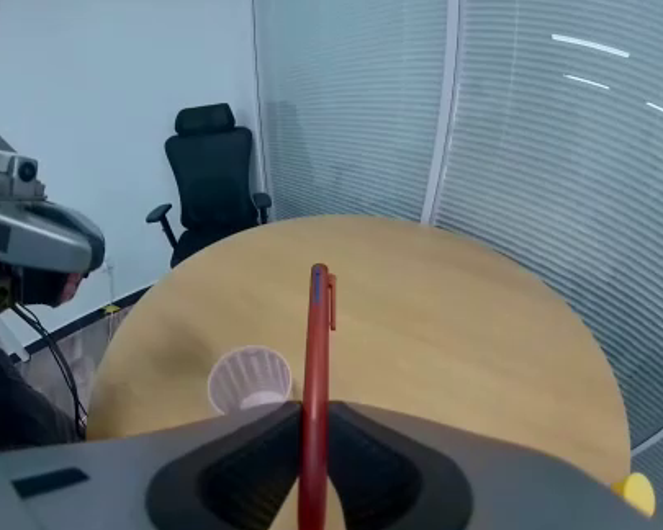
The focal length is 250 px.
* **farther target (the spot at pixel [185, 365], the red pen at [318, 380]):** The spot at pixel [185, 365]
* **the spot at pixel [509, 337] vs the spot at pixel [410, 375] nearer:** The spot at pixel [410, 375]
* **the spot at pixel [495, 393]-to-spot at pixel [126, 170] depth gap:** 822 mm
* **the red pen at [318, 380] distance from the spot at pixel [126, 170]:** 1672 mm
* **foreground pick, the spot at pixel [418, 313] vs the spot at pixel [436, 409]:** The spot at pixel [436, 409]
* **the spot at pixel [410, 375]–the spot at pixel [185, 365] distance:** 341 mm
